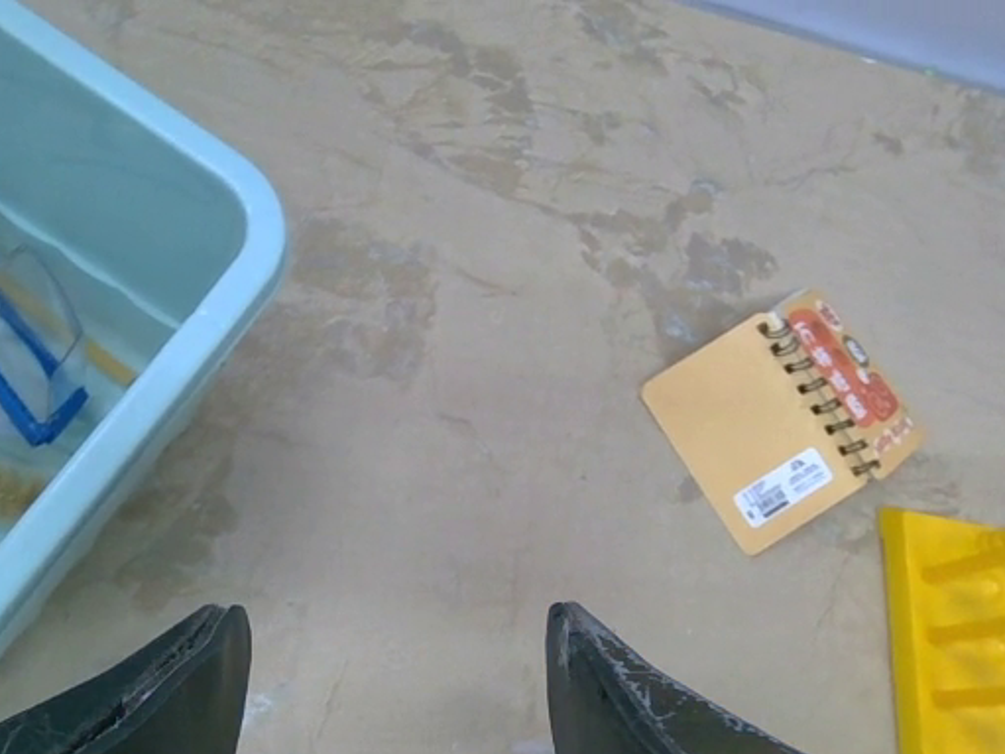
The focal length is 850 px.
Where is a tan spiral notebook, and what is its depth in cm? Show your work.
Location: (777, 408)
Opposite edges: (728, 331), (837, 500)
Span in the image = sqrt((837 - 728)^2 + (500 - 331)^2) = 201 px
Real span ≈ 10.3 cm
Distance from the camera = focal length * real span / span in the image = 850 * 10.3 / 201 = 43.6 cm
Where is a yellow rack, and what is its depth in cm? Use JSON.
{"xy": [968, 693], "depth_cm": 40.7}
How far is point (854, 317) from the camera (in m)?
0.501
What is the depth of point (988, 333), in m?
0.528
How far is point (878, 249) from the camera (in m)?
0.523
